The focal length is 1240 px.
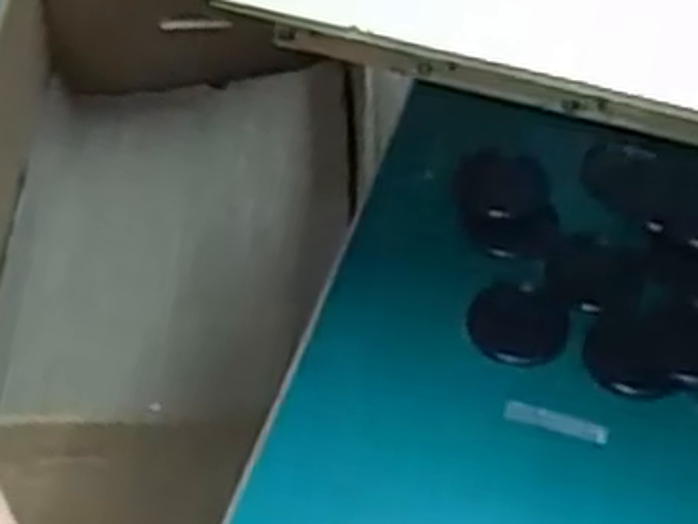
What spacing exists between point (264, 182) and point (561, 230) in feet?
2.488

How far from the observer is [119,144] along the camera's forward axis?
1.512m

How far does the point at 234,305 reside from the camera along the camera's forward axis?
1361 millimetres

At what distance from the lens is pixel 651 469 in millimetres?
608

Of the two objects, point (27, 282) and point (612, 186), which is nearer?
point (612, 186)

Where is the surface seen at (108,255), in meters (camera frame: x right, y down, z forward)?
(-0.287, -0.008, 1.453)

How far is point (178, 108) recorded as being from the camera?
1.514 meters

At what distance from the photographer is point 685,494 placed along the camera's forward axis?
60.0 centimetres

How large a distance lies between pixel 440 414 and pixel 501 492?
0.157ft

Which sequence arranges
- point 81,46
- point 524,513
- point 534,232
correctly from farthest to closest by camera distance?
1. point 81,46
2. point 534,232
3. point 524,513

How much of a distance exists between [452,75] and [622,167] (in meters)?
0.111

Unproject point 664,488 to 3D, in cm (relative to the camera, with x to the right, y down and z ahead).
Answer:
(14.7, 10.7, 60.2)

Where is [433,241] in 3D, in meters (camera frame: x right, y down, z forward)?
(0.045, -0.011, 0.678)

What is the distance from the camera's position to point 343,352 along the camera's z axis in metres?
0.627

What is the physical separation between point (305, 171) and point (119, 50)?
354 mm

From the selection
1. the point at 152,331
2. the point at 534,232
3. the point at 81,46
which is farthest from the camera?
the point at 81,46

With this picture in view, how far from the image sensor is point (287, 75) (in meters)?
1.462

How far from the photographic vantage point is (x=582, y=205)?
2.289 feet

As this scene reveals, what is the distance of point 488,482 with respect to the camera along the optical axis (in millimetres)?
604

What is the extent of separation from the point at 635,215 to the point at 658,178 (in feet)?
0.124

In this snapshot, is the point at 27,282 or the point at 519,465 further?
the point at 27,282

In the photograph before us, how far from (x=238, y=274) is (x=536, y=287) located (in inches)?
29.62

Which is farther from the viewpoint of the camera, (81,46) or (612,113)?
(81,46)
